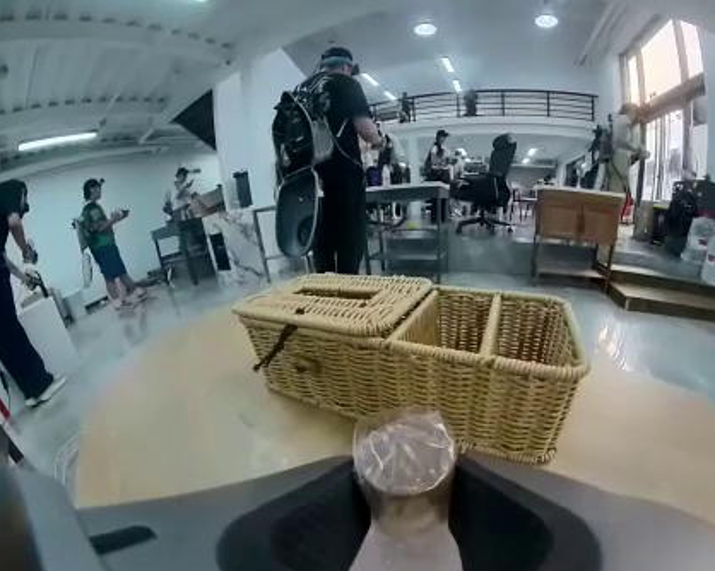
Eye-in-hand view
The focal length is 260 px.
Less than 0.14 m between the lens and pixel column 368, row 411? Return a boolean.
false

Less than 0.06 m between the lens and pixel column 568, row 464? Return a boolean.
false

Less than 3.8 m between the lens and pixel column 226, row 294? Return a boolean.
true

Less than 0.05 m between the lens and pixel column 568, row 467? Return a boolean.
false

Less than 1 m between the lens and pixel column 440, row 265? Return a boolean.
false

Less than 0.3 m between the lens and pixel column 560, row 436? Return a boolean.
true

